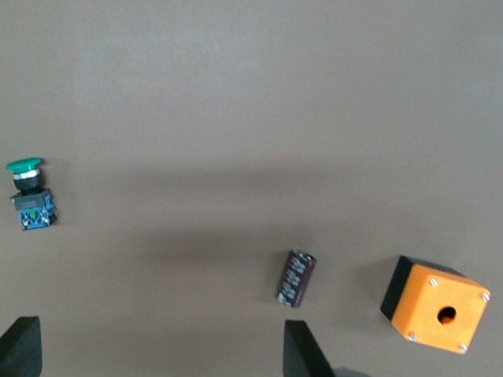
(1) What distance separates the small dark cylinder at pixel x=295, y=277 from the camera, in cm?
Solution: The camera is 48.1cm from the small dark cylinder at pixel x=295, y=277.
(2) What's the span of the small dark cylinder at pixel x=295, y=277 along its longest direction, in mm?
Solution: Approximately 66mm.
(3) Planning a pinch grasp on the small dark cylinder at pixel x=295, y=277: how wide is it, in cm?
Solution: Approximately 3.2cm.
